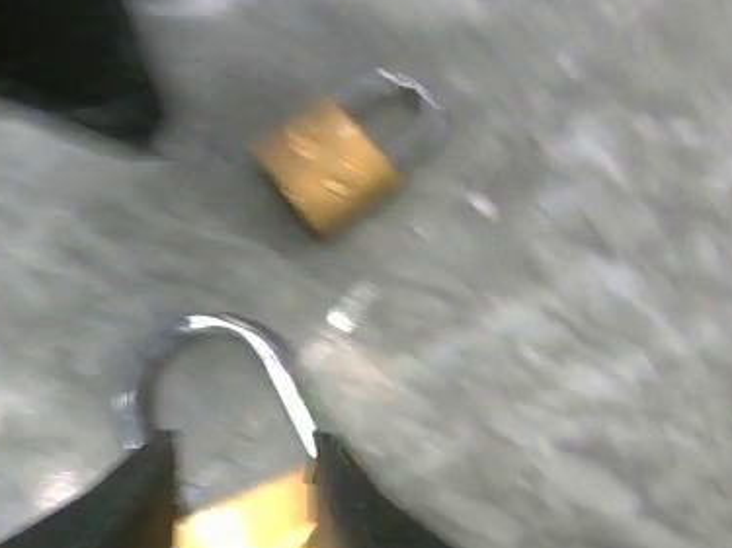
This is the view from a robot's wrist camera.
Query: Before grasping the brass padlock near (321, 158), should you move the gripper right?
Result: Yes.
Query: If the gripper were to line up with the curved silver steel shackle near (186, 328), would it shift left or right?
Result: left
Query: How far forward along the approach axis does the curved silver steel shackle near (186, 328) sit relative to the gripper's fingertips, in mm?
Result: 82
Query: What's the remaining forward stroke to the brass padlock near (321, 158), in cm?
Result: 11.8
